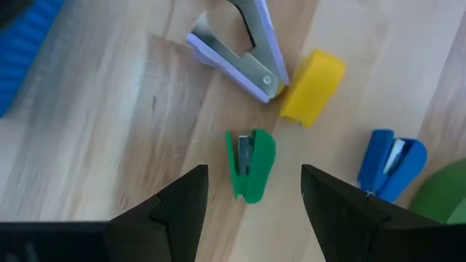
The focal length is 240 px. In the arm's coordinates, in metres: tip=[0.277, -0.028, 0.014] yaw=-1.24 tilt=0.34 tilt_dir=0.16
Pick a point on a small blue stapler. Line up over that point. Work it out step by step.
Small blue stapler: at (390, 164)
Going straight down, the gripper lands at: (252, 170)
Offset right in the picture ≈ 0.077 m
Offset up in the picture ≈ 0.001 m
Picture right, in the arm's axes = (cos(yaw), sin(yaw)) = (cos(-1.24), sin(-1.24)) = (0.325, -0.946)
Picture up, in the arm's axes = (-sin(yaw), cos(yaw)) = (0.946, 0.325)
Move = offset right × picture right + offset up × picture up = 0.077 × (0.325, -0.946) + 0.001 × (0.946, 0.325) = (0.026, -0.073) m
Goal = tip + move = (0.277, -0.028) + (0.026, -0.073) = (0.303, -0.101) m
Distance to move = √(0.026² + (-0.073)²) = 0.077 m
Lined up to begin with (within 0.02 m)? 0.077 ≥ 0.02, so no
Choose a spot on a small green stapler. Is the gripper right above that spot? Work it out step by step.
Small green stapler: at (250, 164)
Going straight down, the gripper lands at: (252, 170)
Offset right in the picture ≈ -0.001 m
Offset up in the picture ≈ 0.003 m
Picture right, in the arm's axes = (cos(yaw), sin(yaw)) = (cos(-1.24), sin(-1.24)) = (0.325, -0.946)
Picture up, in the arm's axes = (-sin(yaw), cos(yaw)) = (0.946, 0.325)
Move = offset right × picture right + offset up × picture up = -0.001 × (0.325, -0.946) + 0.003 × (0.946, 0.325) = (0.003, 0.002) m
Goal = tip + move = (0.277, -0.028) + (0.003, 0.002) = (0.280, -0.026) m
Distance to move = √(0.003² + 0.002²) = 0.004 m
Lined up (within 0.02 m)? 0.004 < 0.02, so yes
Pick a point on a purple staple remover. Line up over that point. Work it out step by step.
Purple staple remover: at (253, 72)
Going straight down, the gripper lands at: (252, 170)
Offset right in the picture ≈ 0.001 m
Offset up in the picture ≈ 0.049 m
Picture right, in the arm's axes = (cos(yaw), sin(yaw)) = (cos(-1.24), sin(-1.24)) = (0.325, -0.946)
Picture up, in the arm's axes = (-sin(yaw), cos(yaw)) = (0.946, 0.325)
Move = offset right × picture right + offset up × picture up = 0.001 × (0.325, -0.946) + 0.049 × (0.946, 0.325) = (0.047, 0.015) m
Goal = tip + move = (0.277, -0.028) + (0.047, 0.015) = (0.324, -0.013) m
Distance to move = √(0.047² + 0.015²) = 0.049 m
Lined up to begin with (within 0.02 m)? 0.049 ≥ 0.02, so no
